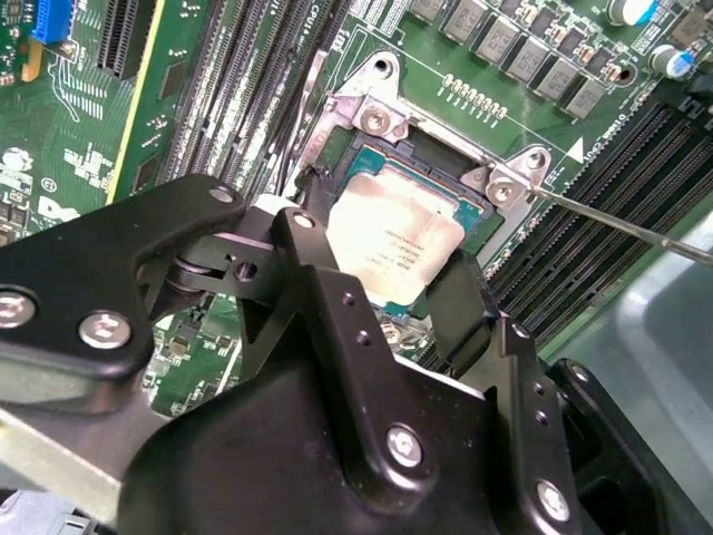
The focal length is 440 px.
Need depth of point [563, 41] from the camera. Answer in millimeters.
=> Its depth is about 122 millimeters.
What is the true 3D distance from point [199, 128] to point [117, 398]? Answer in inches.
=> It comes to 3.8 inches.
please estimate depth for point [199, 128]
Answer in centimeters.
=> It's 13.6 centimeters away.
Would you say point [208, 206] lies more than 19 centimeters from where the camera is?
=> nope
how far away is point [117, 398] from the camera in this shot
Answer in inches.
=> Around 2.5 inches.
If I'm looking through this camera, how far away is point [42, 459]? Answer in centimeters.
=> Point [42, 459] sits about 5.8 centimeters away.
